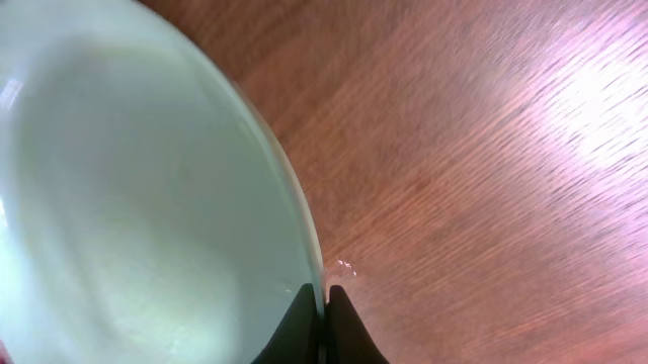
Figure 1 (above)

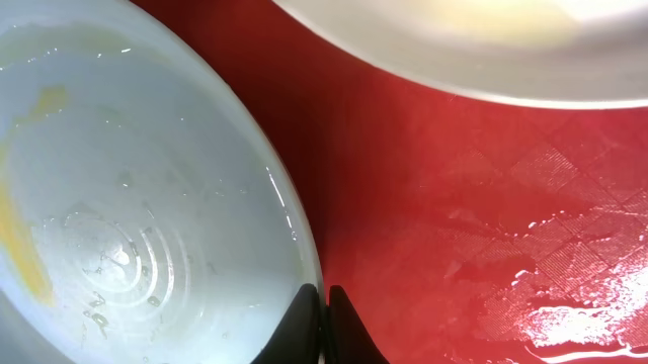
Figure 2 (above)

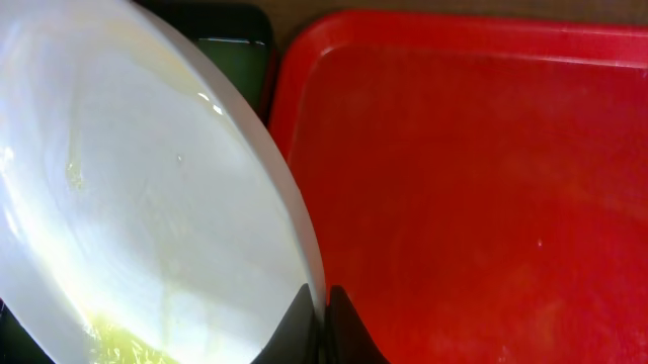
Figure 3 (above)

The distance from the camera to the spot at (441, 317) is 19 centimetres.
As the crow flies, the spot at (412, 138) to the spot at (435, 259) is 8 centimetres.
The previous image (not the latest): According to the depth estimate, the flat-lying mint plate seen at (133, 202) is 11 centimetres from the camera.
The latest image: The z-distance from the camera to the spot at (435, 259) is 20 centimetres.
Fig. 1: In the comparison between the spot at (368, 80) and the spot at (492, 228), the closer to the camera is the spot at (368, 80).
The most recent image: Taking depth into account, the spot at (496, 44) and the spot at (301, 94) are 13 centimetres apart.
